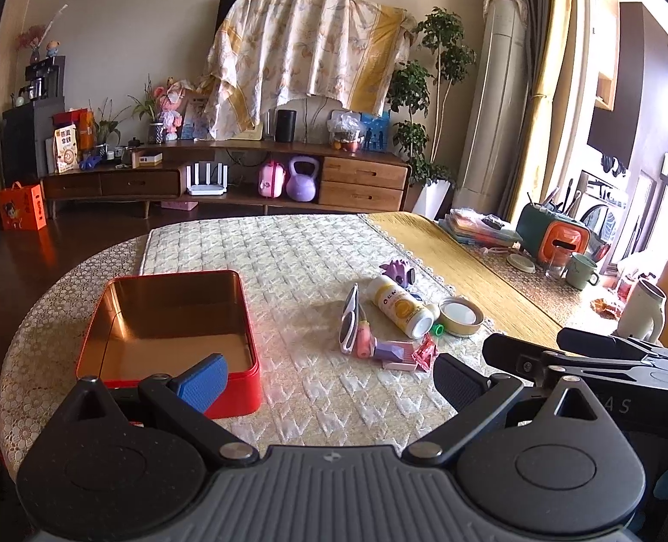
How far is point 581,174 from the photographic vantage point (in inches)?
60.84

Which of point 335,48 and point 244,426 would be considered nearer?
point 244,426

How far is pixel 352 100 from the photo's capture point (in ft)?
5.881

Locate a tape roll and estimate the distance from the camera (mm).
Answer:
[462, 315], 465 mm

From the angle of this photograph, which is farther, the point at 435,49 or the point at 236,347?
the point at 435,49

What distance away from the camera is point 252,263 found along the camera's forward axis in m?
0.551

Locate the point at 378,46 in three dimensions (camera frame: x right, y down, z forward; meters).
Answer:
(0.278, -1.405, 1.637)

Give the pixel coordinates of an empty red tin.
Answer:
(172,332)

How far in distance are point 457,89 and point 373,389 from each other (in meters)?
2.028

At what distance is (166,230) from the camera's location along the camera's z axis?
1.947 ft

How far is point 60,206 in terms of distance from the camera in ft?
5.571

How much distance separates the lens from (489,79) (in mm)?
1541

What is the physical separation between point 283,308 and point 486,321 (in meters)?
0.327

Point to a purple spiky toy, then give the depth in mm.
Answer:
[399, 272], 518 mm

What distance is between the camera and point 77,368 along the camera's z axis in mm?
216

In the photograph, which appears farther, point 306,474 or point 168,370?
point 168,370

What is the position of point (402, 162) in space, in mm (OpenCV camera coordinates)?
(414, -660, 1849)

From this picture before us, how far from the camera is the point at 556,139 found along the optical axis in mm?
1453

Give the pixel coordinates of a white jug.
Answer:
[642,311]

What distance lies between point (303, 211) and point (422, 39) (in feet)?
4.384

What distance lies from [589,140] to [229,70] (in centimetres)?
227.3
